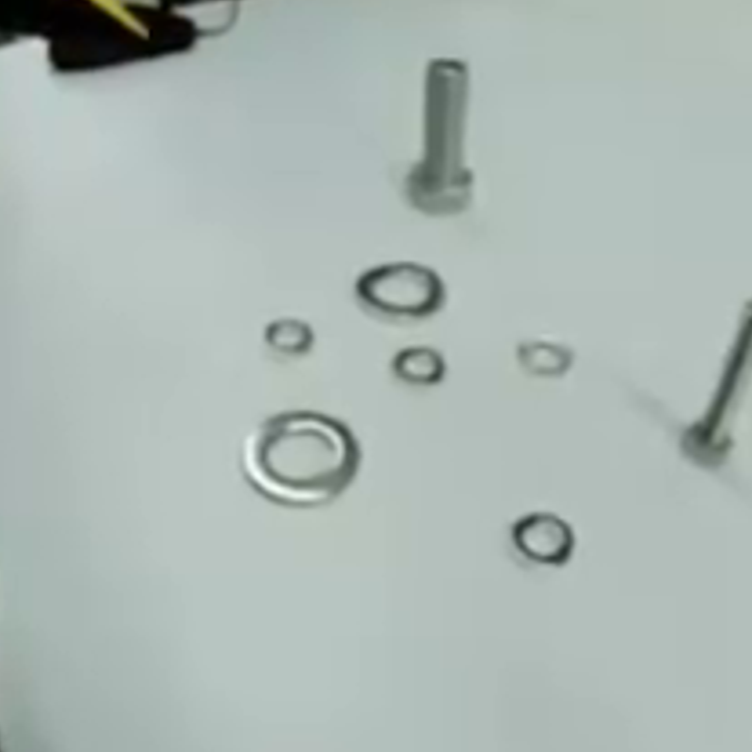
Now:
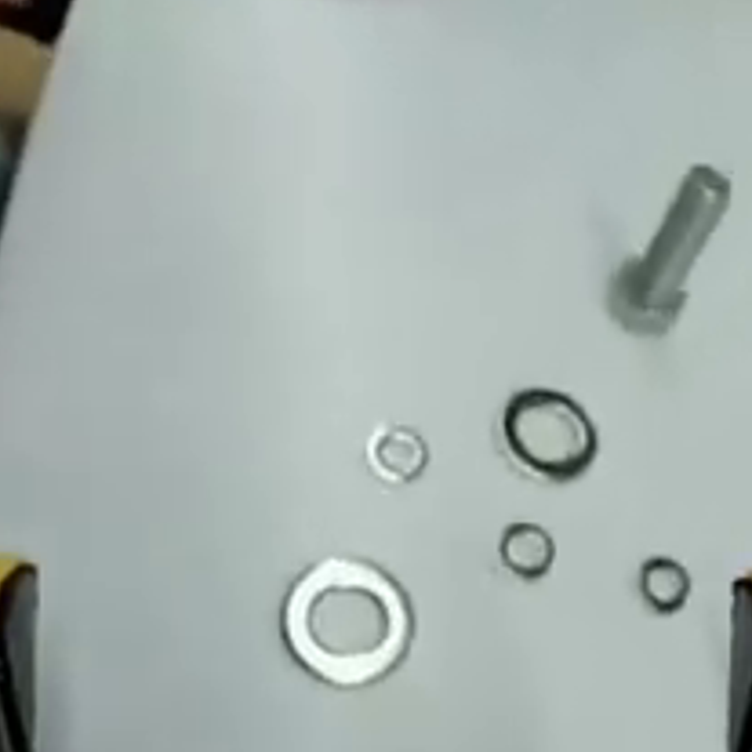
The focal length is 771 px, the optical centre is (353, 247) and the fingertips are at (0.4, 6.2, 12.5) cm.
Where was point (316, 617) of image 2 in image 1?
[271, 461]
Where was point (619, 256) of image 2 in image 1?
[404, 165]
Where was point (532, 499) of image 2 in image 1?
[407, 333]
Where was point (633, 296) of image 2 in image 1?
[428, 186]
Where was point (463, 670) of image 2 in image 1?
[409, 461]
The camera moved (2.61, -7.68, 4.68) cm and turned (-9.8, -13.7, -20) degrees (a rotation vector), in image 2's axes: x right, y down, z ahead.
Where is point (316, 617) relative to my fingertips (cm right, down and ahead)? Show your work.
Same point in image 1: (271, 461)
Lens distortion: too large to triangulate
Depth by eye ~ 19.3 cm
Right of the camera ~ -1.0 cm
Down from the camera ~ 10.1 cm
From the fingertips = (right, down, depth) - fingertips = (-1.0, 10.1, 19.3) - (0.4, 6.2, 12.5) = (-1.4, 3.9, 6.8) cm
Between the fingers? no
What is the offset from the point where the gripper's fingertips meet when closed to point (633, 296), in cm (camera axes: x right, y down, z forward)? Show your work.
Same point in image 1: (428, 186)
Lens distortion: small
Without the rotation = (428, 186) rotated by (9.8, 13.7, 20) degrees = (666, 111)
Shift in y = 111 - 296 = -185 px
Pixels from centre = 111 - 247 = -136 px
Depth = (focal length * move down - pixels from centre * move ahead) / shift = (771 * (-7.68) - (-136) * 4.68) / (-185) = (-5921.28 - (-636.48)) / (-185) = -5284.8 / (-185) = 28.6 cm
Right of the camera ~ 10.9 cm
Down from the camera ~ 1.9 cm
From the fingertips = (right, down, depth) - fingertips = (10.9, 1.9, 28.6) - (0.4, 6.2, 12.5) = (10.5, -4.3, 16.1) cm
Between the fingers? no
